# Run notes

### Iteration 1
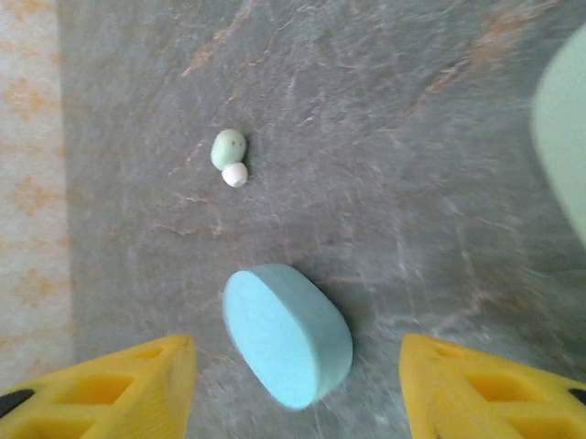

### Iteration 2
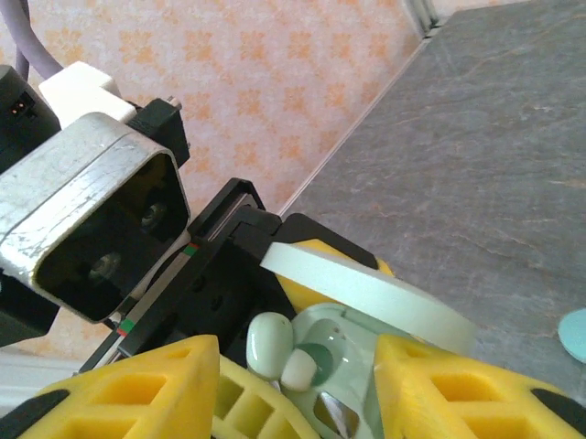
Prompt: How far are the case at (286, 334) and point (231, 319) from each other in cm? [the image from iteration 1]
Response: About 3.6cm

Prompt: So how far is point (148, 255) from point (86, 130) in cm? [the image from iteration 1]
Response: About 20.9cm

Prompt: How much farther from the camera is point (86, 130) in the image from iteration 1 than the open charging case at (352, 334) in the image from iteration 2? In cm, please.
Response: 29.0cm

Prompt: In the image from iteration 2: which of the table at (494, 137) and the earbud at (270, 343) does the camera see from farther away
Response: The table

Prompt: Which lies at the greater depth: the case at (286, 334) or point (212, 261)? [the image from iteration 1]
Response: Point (212, 261)

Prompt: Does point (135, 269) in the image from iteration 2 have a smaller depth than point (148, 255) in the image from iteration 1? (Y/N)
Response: Y

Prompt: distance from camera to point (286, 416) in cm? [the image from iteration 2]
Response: About 10.4cm

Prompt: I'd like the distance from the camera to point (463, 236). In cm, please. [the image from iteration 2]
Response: About 41.5cm

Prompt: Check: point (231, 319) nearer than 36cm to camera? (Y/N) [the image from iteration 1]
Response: Y

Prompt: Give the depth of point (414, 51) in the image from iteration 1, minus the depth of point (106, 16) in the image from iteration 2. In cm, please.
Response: -39.5cm

